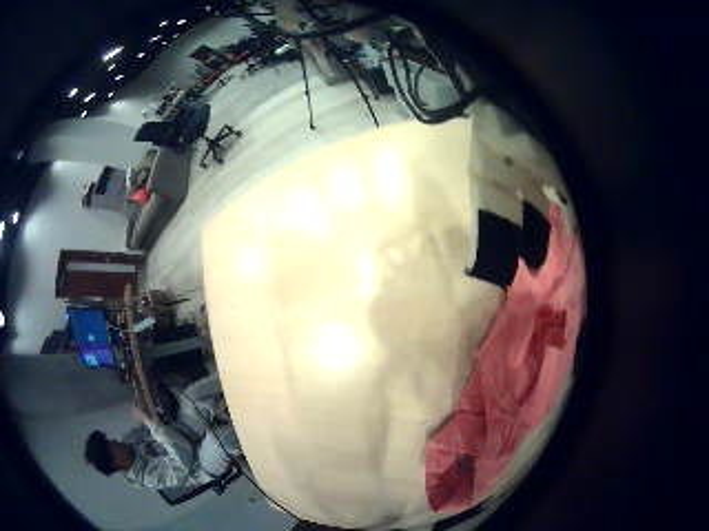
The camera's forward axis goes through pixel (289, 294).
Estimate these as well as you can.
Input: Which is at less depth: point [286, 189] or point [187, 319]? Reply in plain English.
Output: Looks like point [286, 189].
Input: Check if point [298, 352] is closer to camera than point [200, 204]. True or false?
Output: true
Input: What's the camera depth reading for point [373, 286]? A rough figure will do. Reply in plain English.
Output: Its depth is about 15 centimeters.
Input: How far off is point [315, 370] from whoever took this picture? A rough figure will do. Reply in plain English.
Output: Depth: 18 centimeters.
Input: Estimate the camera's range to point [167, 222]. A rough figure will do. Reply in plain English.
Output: Close to 241 centimeters.
